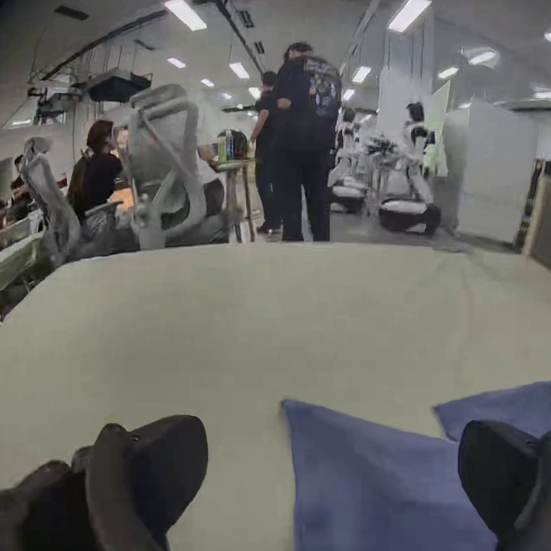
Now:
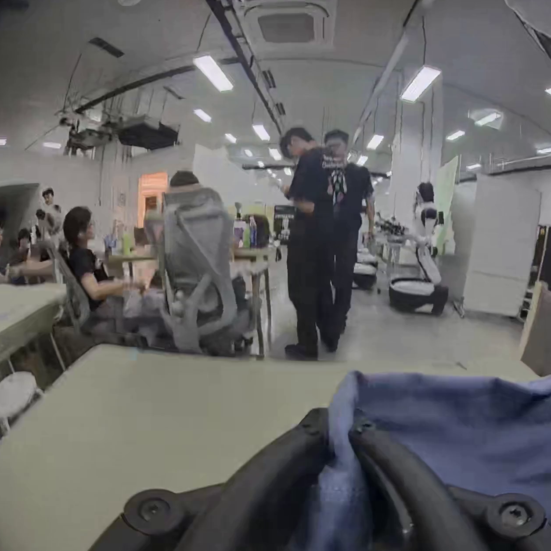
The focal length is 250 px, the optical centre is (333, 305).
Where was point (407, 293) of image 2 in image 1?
[398, 211]
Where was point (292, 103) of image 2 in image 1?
[271, 42]
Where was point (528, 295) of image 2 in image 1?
[524, 223]
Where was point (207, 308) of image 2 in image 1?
[174, 209]
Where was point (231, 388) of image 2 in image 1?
[189, 270]
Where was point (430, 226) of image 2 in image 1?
[420, 145]
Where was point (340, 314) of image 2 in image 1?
[326, 223]
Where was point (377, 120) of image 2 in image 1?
[363, 54]
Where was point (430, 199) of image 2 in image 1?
[420, 119]
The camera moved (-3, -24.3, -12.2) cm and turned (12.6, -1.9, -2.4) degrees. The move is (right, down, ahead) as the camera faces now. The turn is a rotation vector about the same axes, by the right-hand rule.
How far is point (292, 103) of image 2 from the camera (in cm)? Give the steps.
Match in image 1: (271, 42)
Lens distortion: too large to triangulate
Depth by eye ≈ 517.5 cm
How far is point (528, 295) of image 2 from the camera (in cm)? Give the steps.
Match in image 1: (524, 223)
Lens distortion: too large to triangulate
Depth by eye ≈ 281.5 cm
